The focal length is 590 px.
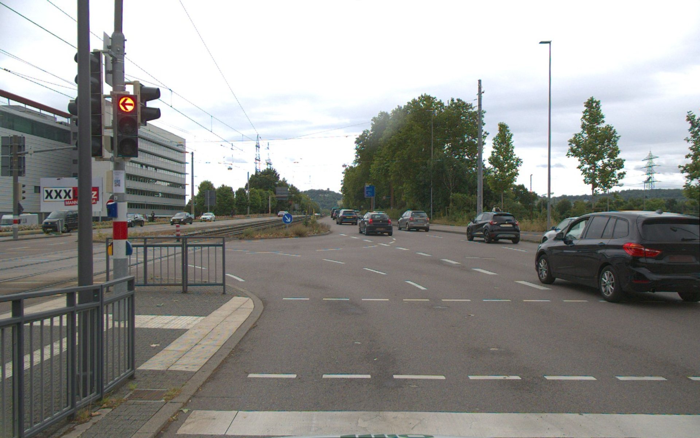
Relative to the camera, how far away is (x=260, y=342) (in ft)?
24.0

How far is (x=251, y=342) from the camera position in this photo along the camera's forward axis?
7.17 m

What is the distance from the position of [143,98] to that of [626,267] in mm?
8321

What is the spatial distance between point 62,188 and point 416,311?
255 ft

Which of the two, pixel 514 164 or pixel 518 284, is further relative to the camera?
pixel 514 164

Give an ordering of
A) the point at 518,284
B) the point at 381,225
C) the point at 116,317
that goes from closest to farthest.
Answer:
the point at 116,317
the point at 518,284
the point at 381,225

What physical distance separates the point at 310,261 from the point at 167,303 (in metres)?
8.95

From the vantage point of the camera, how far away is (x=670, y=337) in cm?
761

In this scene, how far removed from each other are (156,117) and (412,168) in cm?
6231

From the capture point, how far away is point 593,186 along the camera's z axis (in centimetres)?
3609

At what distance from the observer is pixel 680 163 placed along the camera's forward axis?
1045 inches

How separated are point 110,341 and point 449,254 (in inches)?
709

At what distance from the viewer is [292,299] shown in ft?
35.0

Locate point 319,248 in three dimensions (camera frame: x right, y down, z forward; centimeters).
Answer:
(-148, 131, 2431)

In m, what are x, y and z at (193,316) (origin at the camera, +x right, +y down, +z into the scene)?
(-2.41, 1.42, 8.71)

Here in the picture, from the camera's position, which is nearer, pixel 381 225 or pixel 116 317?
pixel 116 317

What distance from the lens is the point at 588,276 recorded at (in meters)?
11.7

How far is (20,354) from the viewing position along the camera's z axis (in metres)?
3.42

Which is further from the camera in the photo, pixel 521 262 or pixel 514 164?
pixel 514 164

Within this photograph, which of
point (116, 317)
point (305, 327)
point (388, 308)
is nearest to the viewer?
point (116, 317)

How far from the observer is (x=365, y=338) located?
743cm

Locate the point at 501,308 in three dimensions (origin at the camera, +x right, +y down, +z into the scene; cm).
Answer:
(241, 147, 976)

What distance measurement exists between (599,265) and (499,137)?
3823cm
